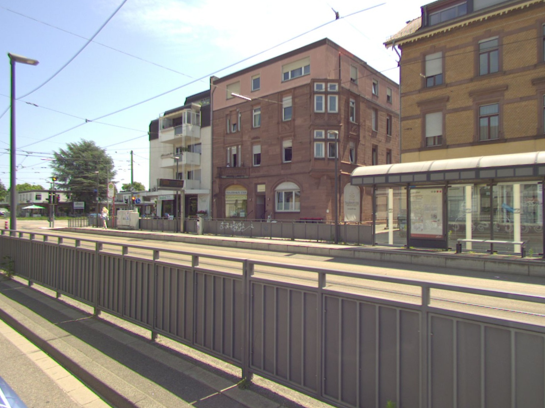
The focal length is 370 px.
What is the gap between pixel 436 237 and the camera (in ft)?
41.4

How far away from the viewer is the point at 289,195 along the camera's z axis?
33.9 meters

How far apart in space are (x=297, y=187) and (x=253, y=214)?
556 centimetres

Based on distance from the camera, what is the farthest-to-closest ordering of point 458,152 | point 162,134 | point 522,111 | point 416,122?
point 162,134 → point 416,122 → point 458,152 → point 522,111

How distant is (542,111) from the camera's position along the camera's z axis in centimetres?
1862

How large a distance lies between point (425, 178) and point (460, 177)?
106 cm

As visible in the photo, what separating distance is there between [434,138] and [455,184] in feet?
37.0

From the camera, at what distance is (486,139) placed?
20765mm

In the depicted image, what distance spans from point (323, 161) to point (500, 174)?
18.1m

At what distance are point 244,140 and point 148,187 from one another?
17297 millimetres

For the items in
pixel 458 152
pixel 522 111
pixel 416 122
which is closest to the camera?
pixel 522 111

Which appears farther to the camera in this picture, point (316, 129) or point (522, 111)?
point (316, 129)

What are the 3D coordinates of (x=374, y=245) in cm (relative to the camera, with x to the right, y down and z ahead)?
(401, 157, 1423)

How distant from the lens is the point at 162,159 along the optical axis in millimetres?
39774

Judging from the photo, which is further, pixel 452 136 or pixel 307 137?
pixel 307 137

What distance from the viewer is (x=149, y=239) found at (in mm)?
21509

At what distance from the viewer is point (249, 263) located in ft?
40.1

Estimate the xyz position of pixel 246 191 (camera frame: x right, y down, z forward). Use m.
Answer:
(-2.36, -1.11, 33.49)

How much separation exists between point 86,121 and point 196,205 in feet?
72.9

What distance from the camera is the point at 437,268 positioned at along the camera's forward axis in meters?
10.5

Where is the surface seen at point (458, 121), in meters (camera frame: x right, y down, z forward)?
(10.99, -4.76, 21.27)

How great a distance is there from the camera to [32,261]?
6.56 m

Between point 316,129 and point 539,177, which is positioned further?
point 316,129
